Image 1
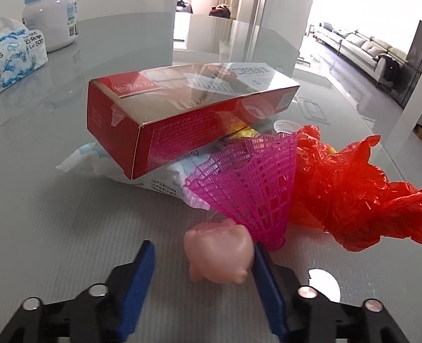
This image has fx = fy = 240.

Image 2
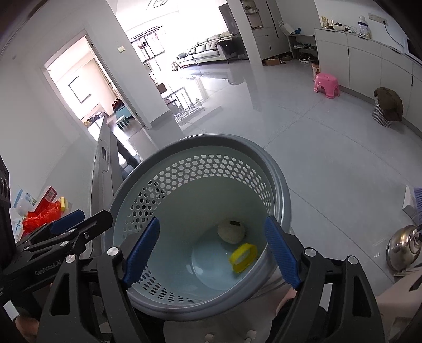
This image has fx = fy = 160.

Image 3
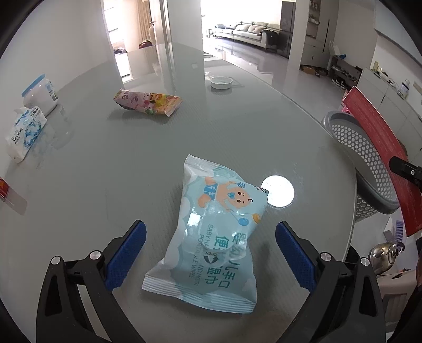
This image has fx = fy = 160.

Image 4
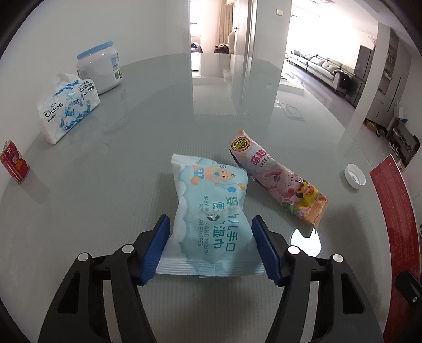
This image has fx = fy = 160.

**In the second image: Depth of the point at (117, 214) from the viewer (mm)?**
approx. 234 millimeters

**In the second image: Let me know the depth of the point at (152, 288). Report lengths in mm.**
approx. 175 millimeters

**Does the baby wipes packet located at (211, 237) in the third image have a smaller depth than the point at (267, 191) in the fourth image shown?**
yep

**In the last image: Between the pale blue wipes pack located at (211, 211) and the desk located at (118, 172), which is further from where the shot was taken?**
the desk

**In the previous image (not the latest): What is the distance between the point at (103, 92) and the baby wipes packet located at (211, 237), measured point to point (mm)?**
approx. 445 millimeters

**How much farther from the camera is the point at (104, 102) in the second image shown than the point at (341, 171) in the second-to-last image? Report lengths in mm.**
4145 millimeters

